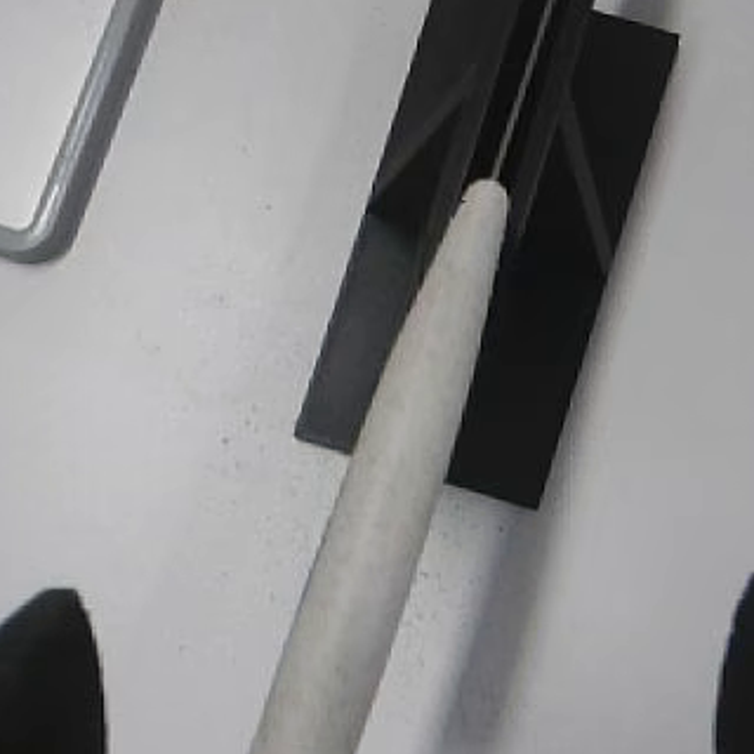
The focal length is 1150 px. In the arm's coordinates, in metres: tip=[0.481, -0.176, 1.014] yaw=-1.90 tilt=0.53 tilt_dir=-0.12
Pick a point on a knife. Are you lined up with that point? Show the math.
Knife: at (368, 521)
Going straight down, the gripper lands at: (494, 586)
Gap right in the picture ≈ -0.017 m
Gap up in the picture ≈ 0.018 m
Picture right, in the arm's axes = (cos(yaw), sin(yaw)) = (cos(-1.90), sin(-1.90)) = (-0.323, -0.946)
Picture up, in the arm's axes = (-sin(yaw), cos(yaw)) = (0.946, -0.323)
Move = gap right × picture right + gap up × picture up = -0.017 × (-0.323, -0.946) + 0.018 × (0.946, -0.323) = (0.023, 0.010) m
Goal = tip + move = (0.481, -0.176) + (0.023, 0.010) = (0.504, -0.166) m
Length of the move = √(0.023² + 0.010²) = 0.025 m
Lined up (within 0.02 m)? 0.025 ≥ 0.02, so no
